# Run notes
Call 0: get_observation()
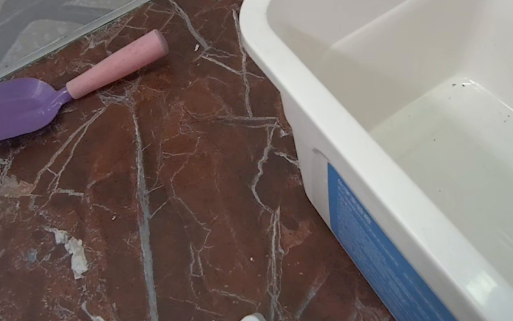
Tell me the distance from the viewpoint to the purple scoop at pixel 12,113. About 38.7 cm.
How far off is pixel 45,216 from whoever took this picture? About 35.2 cm.
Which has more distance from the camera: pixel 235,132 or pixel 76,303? Pixel 235,132.
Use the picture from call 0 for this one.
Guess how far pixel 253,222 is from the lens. About 32.9 cm.
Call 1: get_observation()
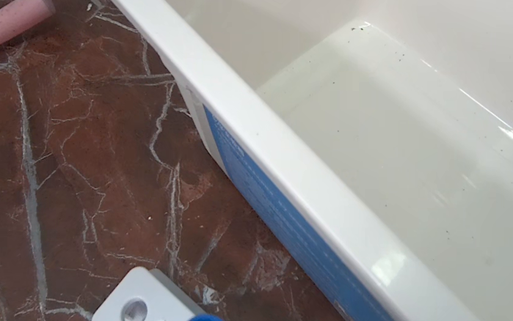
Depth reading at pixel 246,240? About 28.9 cm.
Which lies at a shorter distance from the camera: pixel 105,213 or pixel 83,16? Pixel 105,213.
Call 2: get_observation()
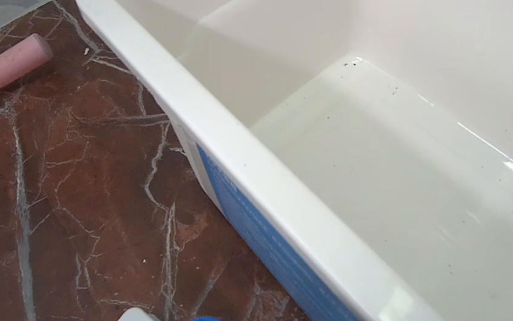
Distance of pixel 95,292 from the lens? About 28.7 cm.
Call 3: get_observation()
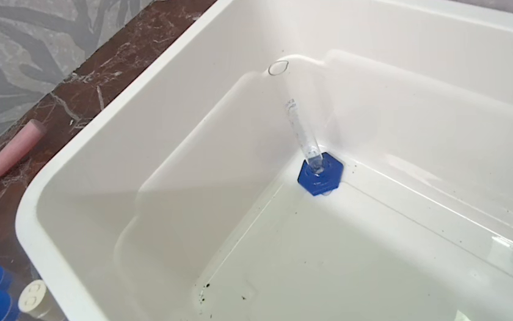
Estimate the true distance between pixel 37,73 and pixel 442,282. About 66.6 cm.
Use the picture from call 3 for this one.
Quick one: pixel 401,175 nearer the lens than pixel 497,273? No.
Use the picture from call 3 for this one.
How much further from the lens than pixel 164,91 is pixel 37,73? About 40.9 cm.
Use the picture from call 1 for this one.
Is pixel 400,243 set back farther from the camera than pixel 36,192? No.
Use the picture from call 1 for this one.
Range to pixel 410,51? About 34.4 cm.
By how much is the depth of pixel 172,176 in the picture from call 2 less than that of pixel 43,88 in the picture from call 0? 7.7 cm.
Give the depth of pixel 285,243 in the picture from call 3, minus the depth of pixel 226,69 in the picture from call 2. 9.3 cm.
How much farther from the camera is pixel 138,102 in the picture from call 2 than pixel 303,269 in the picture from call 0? 5.9 cm.
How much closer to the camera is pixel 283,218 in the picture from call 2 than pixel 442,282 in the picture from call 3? 19.5 cm.
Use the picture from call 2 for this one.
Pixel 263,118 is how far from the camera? About 34.0 cm.
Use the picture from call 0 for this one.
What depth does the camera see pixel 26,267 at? About 33.3 cm.
